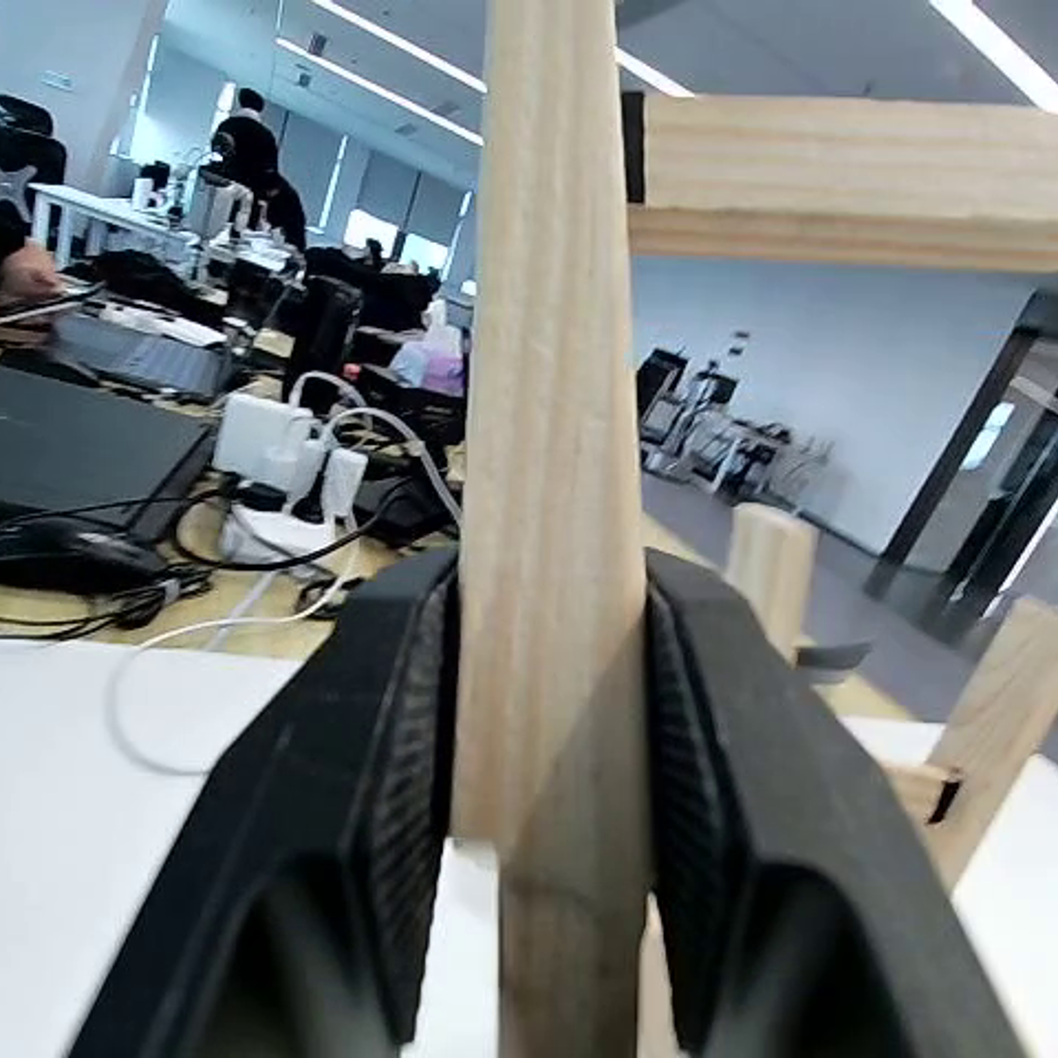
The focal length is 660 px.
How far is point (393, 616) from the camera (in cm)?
7.3
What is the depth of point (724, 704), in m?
0.06
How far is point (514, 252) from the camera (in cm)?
8.9
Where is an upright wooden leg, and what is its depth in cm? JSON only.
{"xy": [554, 309], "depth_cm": 8.7}
